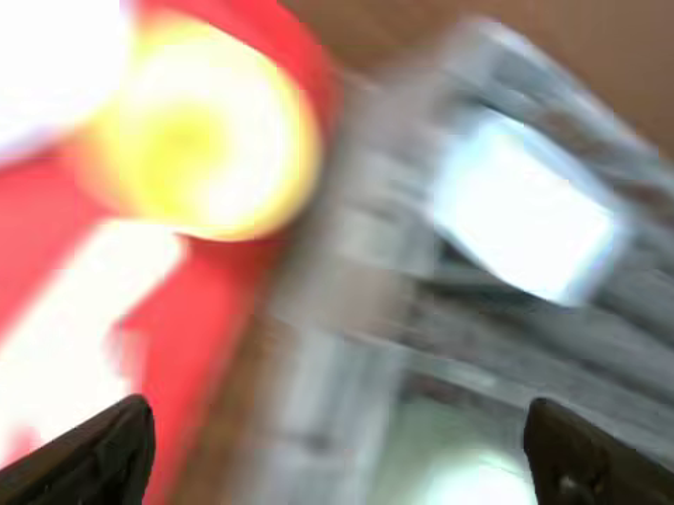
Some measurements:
### Where along the depth axis is pixel (274, 58), counting from the camera?
about 26.4 cm

### Estimate the distance between the camera and pixel (188, 149).
about 16.9 cm

### Estimate the true distance between pixel (21, 112) and pixel (236, 261).
about 11.9 cm

### Between pixel (163, 56) and pixel (236, 261), which is nearer the lens?
pixel (163, 56)

### Which is closer: pixel (21, 112), pixel (264, 427)?
pixel (21, 112)

### Quick one: depth of pixel (660, 246)?
about 36.2 cm

